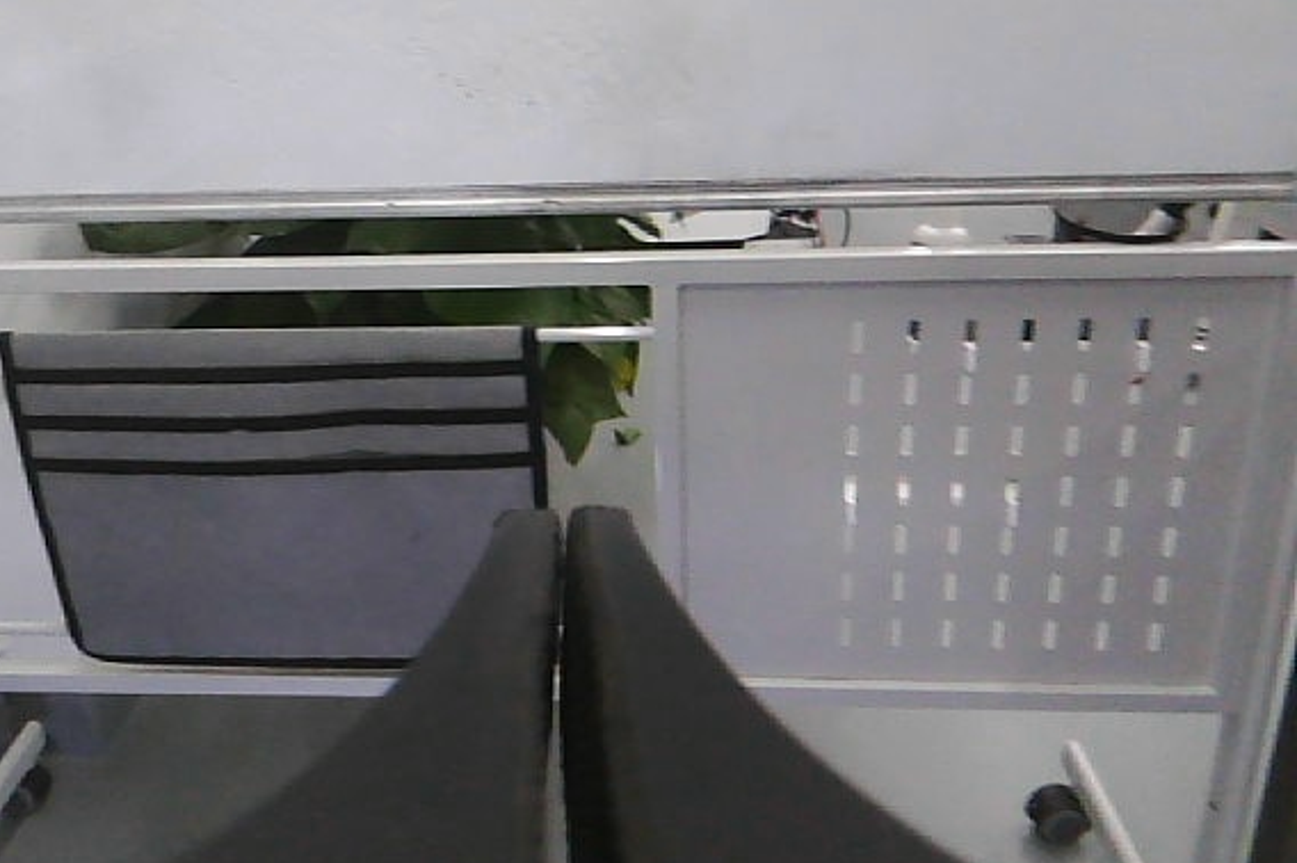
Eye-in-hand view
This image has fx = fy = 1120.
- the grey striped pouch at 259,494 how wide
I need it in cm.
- approx. 40.1 cm
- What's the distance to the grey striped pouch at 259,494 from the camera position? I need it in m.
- approx. 0.880 m
